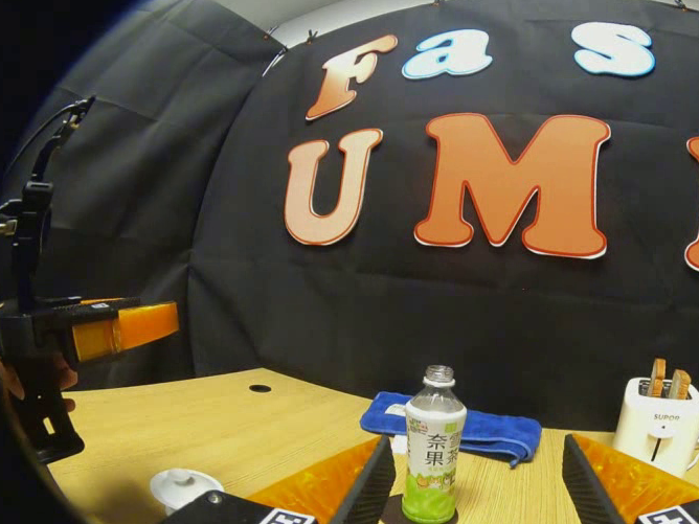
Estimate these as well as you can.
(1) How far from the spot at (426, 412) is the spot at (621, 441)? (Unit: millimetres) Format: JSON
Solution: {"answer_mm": 296}
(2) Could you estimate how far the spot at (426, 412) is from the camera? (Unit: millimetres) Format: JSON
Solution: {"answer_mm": 267}
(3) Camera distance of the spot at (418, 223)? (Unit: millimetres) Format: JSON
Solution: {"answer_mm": 622}
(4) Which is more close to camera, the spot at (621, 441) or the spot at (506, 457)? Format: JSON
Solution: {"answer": "spot at (621, 441)"}
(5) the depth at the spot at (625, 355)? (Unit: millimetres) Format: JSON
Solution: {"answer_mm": 401}
